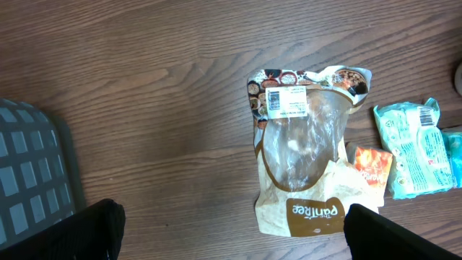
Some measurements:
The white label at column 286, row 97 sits 8 in from the gripper's fingertips.
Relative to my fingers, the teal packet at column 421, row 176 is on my right.
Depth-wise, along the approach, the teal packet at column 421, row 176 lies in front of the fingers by 6 in.
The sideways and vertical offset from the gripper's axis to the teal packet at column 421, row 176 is 9 in to the right and 4 in down.
